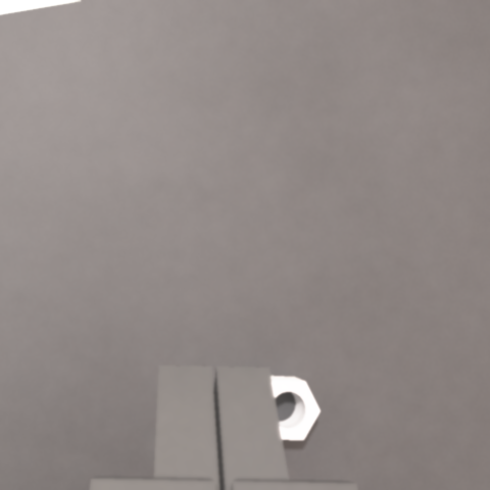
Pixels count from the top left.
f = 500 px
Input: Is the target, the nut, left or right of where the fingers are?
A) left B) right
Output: B) right
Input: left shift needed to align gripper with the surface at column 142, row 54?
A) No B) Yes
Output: B) Yes
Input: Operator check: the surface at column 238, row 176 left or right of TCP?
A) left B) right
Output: B) right
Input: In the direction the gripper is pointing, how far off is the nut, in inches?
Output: 0.6 inches
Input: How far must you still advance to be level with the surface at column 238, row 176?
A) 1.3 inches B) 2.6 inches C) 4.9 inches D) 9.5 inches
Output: B) 2.6 inches
